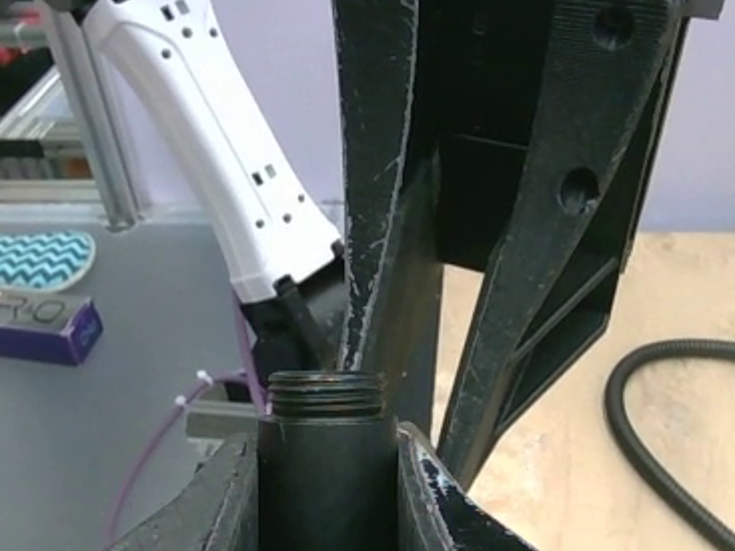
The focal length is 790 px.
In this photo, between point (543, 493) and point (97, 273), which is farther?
point (97, 273)

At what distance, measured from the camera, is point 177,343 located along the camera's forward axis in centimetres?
67.4

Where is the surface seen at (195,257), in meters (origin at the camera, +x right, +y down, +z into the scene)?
(-0.169, -0.016, 0.772)

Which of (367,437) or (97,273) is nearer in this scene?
(367,437)

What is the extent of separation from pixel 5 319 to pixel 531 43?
23.21 inches

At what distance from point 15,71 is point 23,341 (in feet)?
3.357

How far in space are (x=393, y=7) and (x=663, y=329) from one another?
21.62 inches

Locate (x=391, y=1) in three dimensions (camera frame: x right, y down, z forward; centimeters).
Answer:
(0.5, -5.7, 17.3)

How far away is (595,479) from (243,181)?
1.029 ft

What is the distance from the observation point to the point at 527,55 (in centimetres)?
18.2

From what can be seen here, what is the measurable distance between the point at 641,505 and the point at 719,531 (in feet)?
0.165

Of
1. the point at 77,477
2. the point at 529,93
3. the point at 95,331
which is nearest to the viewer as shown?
the point at 529,93

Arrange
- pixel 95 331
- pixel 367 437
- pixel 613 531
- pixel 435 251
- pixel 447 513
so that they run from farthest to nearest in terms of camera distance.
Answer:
pixel 95 331, pixel 613 531, pixel 435 251, pixel 367 437, pixel 447 513

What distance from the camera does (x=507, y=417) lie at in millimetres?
197

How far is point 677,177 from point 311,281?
42.8 centimetres

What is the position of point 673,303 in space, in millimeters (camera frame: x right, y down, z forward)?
(261, 25, 682)

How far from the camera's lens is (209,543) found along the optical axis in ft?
0.289

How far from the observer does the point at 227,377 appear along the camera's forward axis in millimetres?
636

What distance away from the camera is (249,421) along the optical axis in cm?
59.7

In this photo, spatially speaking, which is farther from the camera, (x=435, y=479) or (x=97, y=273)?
(x=97, y=273)

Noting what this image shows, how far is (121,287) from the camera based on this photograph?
2.438 feet

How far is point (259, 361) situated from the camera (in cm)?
51.6

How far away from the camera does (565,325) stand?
0.212 m
